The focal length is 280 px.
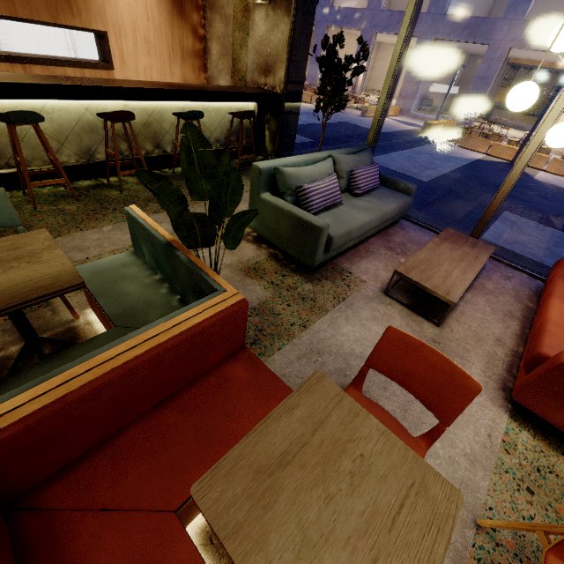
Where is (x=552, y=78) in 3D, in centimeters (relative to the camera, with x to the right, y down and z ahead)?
(1826, -1373, 1906)

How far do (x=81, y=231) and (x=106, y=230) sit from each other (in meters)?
0.24

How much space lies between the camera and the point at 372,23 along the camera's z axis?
18156mm

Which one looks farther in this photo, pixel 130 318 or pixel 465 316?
pixel 465 316

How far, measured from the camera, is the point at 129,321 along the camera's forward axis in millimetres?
1703

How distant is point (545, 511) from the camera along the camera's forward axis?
63.9 inches

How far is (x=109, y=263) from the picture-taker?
6.81ft

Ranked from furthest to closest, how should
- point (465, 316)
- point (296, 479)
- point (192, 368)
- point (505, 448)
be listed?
point (465, 316)
point (505, 448)
point (192, 368)
point (296, 479)

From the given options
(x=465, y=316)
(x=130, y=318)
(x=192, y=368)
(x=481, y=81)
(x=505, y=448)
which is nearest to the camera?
(x=192, y=368)

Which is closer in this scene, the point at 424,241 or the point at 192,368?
the point at 192,368

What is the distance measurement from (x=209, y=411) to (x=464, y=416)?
1.81 meters

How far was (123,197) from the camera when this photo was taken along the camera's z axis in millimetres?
3803

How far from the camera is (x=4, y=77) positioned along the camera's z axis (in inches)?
116

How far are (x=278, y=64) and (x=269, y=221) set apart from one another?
3.76 m

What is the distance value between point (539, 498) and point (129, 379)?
2377 millimetres

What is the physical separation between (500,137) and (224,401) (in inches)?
714

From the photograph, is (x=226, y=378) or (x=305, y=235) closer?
(x=226, y=378)

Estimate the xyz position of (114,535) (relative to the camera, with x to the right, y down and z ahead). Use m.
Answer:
(-0.59, 0.89, 0.99)

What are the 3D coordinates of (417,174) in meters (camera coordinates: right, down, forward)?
(3.91, -3.10, 8.16)

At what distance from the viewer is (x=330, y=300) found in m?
2.78

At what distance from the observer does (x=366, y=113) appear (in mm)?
15672

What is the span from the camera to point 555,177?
10.5m

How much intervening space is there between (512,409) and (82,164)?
5511 millimetres
